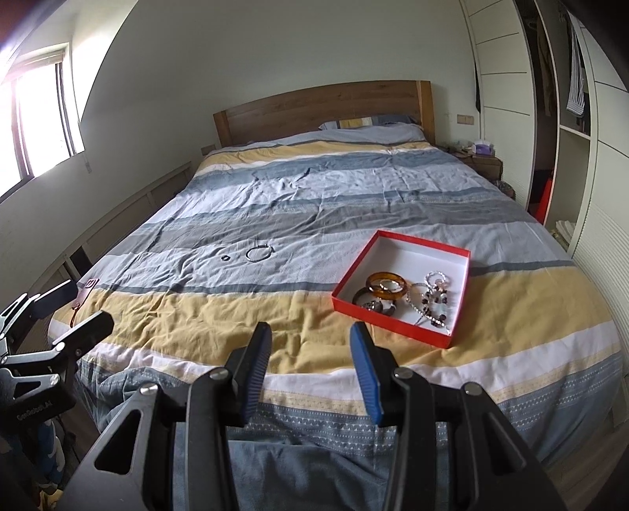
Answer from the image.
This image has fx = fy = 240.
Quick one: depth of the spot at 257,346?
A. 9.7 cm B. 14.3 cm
A

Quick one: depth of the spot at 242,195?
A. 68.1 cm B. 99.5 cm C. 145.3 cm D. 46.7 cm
B

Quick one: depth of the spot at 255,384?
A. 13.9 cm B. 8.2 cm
B

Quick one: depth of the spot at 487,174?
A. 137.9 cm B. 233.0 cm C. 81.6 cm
A

